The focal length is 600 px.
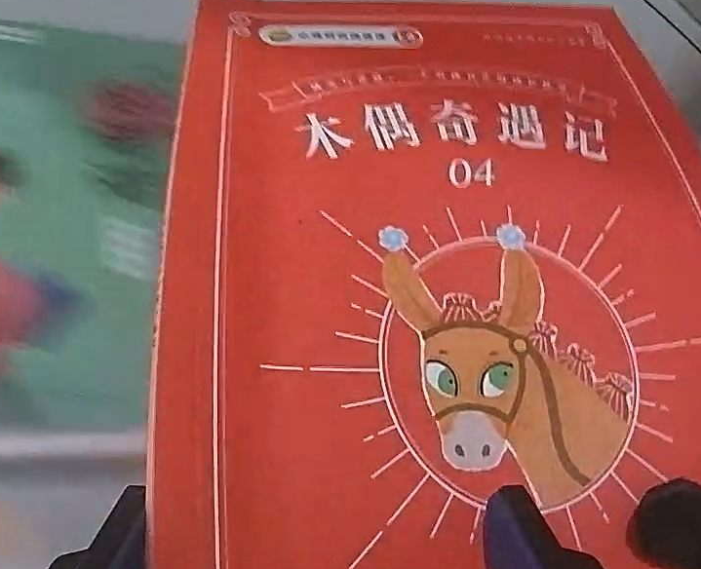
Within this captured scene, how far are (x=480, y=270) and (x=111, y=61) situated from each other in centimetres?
23.8

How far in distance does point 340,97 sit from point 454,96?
3.6 cm

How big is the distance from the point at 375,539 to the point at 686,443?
3.26 inches

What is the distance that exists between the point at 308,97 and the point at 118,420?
131 millimetres

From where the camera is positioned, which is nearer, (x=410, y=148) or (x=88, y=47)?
(x=410, y=148)

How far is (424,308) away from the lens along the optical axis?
5.76 inches

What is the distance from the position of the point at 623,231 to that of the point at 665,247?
0.014 metres

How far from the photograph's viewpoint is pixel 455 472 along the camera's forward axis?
127 mm

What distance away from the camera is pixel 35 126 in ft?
0.799

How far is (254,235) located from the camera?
0.153m

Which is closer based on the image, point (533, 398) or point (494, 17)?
point (533, 398)

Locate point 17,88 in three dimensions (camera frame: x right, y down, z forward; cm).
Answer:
(-15.9, -9.9, 24.9)

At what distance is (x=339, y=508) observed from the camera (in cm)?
12.1

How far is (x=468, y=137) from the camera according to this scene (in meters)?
0.174

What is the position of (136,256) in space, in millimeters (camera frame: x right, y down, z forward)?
(-89, -13, 239)

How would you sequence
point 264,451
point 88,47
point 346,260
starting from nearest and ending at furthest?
point 264,451, point 346,260, point 88,47

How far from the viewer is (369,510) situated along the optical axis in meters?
0.121

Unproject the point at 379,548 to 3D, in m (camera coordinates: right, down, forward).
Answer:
(0.007, 0.055, 0.117)

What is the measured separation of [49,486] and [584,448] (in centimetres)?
17.1

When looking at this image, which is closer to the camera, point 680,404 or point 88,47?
point 680,404

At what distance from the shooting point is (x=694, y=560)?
0.111 metres

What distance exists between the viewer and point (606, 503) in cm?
12.4

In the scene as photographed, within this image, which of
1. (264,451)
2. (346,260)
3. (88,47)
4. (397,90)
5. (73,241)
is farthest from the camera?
(88,47)
